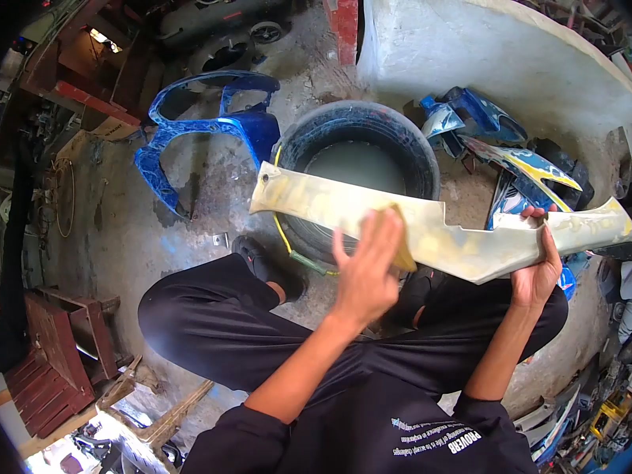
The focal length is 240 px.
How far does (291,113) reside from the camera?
714 mm

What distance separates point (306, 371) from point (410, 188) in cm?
45.0

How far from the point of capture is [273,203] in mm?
439

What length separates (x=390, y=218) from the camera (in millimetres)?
330

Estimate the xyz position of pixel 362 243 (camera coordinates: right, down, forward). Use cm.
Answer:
(6.6, 0.9, 34.5)

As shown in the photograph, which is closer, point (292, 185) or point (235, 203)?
point (292, 185)

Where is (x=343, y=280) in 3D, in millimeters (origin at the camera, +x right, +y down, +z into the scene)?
(40, 63, 348)

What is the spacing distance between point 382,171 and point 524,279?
42.2cm

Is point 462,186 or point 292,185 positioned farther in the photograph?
point 462,186

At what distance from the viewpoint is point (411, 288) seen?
0.647 m

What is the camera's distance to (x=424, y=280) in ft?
2.060

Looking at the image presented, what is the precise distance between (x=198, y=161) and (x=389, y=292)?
776mm

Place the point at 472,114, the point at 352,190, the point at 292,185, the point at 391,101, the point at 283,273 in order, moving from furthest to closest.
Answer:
1. the point at 283,273
2. the point at 391,101
3. the point at 472,114
4. the point at 292,185
5. the point at 352,190

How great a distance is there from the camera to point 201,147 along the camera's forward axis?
0.768 metres

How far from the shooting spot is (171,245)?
793mm

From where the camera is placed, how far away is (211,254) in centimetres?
76.6

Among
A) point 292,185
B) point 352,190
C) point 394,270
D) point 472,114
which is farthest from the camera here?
point 472,114

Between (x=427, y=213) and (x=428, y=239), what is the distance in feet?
0.117

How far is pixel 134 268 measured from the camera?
2.657 feet

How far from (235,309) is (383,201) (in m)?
0.271

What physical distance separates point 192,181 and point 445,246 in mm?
812

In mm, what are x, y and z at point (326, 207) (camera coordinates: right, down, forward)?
(17, -48, 390)
